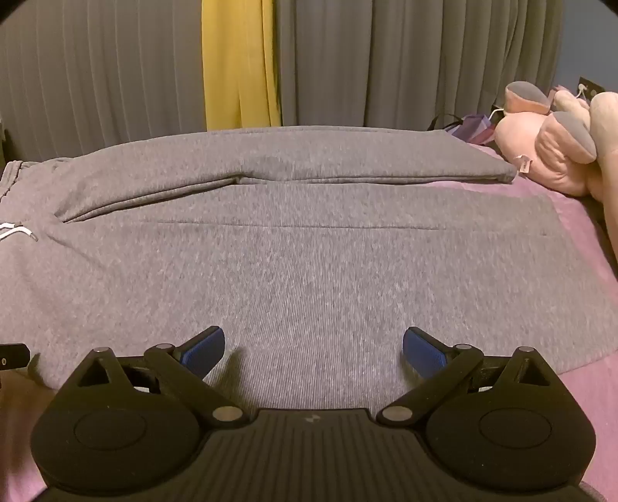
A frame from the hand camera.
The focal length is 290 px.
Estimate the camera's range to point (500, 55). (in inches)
Maybe 31.8 inches.
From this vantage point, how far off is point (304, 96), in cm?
It's roughly 97.2 centimetres from the lens.
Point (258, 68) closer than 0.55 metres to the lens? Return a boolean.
false
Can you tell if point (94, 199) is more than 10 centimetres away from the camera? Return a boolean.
true
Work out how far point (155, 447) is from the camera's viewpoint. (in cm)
The depth is 4.2 centimetres.
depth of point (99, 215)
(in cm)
Roughly 20.1 centimetres from the viewpoint.
